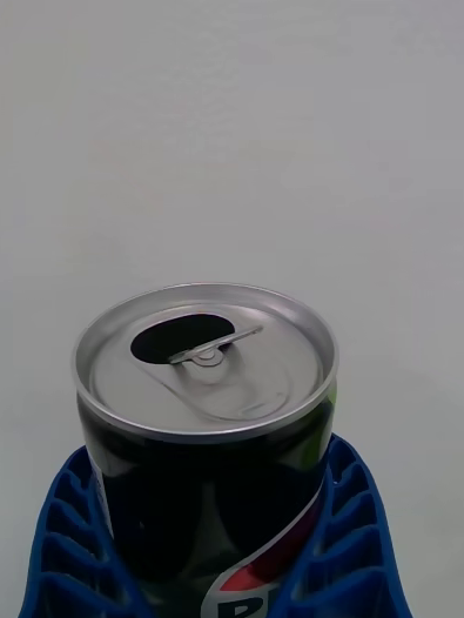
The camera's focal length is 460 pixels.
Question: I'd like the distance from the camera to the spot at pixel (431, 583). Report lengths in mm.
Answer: Maybe 352 mm.

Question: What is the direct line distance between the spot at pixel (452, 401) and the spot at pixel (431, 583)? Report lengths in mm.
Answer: About 166 mm, straight-line.

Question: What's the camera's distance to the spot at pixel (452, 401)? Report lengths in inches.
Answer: About 11.0 in.

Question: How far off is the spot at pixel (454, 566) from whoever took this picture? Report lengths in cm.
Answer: 34.7 cm or so.

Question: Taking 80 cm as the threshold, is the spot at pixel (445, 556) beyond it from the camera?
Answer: no

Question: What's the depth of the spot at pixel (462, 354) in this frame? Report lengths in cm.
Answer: 26.7 cm or so.

